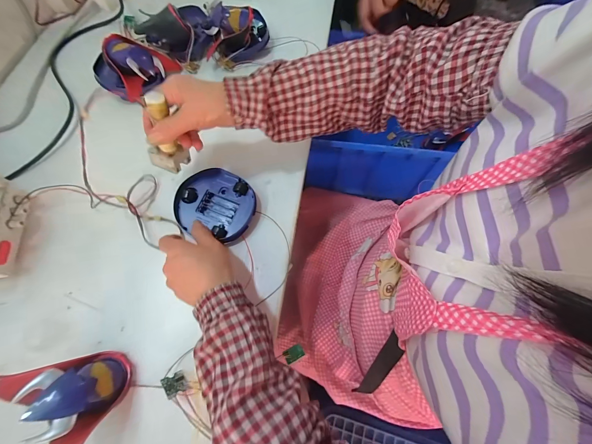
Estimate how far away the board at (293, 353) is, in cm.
32.8
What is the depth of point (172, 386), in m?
0.300
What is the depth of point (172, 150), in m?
0.314
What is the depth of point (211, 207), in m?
0.363
